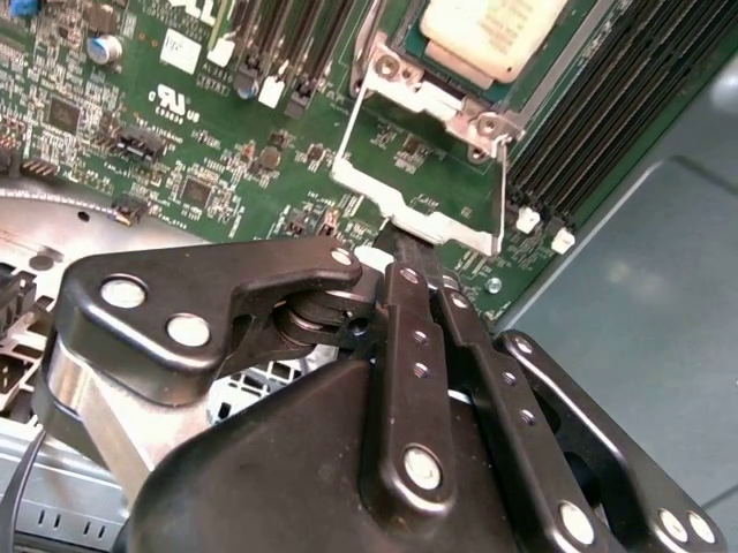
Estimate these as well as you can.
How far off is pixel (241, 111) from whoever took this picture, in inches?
7.2 inches.
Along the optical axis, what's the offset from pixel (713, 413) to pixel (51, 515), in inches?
2.7 inches.
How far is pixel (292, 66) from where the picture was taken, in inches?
6.7 inches.
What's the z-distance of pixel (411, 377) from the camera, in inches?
3.1 inches.
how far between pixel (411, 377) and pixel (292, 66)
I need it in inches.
5.4 inches.
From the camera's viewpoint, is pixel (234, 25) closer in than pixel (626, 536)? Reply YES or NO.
NO.
